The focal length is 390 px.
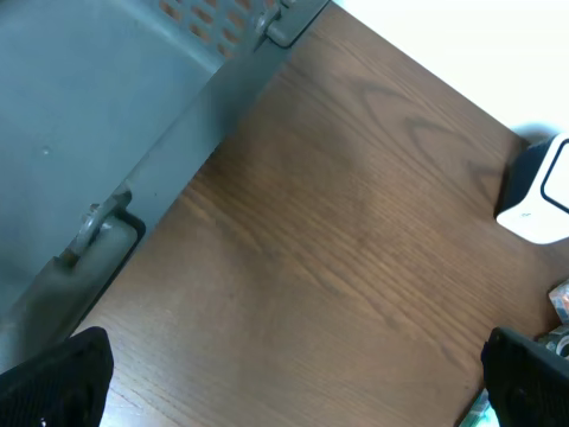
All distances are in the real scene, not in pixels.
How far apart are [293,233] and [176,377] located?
18.4 cm

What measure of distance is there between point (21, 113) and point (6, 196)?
83mm

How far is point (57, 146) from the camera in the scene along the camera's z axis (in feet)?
1.239

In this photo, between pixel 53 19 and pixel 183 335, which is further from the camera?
pixel 53 19

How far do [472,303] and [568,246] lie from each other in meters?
0.200

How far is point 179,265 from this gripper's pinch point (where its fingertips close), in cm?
30.6

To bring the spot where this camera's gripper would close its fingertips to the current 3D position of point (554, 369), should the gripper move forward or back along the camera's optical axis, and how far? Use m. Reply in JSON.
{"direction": "back", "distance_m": 0.025}

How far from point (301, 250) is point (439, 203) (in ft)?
0.661

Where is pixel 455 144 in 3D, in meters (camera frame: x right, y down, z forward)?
(0.236, -0.095, 0.523)

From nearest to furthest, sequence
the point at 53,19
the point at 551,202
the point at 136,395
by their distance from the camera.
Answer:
1. the point at 136,395
2. the point at 53,19
3. the point at 551,202

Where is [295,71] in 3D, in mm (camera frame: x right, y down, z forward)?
(14, -174, 473)

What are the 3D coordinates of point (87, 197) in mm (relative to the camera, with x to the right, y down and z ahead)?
(-190, -15, 375)

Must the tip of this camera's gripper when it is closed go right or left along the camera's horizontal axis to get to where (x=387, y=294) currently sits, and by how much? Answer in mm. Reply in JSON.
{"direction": "right", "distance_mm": 117}

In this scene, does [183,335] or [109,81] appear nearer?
[183,335]

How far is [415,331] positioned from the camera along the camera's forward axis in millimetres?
441

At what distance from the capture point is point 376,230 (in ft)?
1.492

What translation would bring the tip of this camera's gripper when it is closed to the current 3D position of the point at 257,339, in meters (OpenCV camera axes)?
(-0.028, 0.093, 0.293)

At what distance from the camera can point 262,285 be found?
40.1cm

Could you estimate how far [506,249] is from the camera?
0.507 metres

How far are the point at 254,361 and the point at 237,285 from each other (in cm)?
7.7

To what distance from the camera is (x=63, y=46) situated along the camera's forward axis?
402mm

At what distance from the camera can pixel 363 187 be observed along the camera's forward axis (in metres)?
0.463

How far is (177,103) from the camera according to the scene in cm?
42.1

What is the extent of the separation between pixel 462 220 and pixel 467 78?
0.655 feet

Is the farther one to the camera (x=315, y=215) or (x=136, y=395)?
(x=315, y=215)

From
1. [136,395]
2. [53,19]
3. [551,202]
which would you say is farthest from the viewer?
[551,202]

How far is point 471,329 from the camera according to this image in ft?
1.521
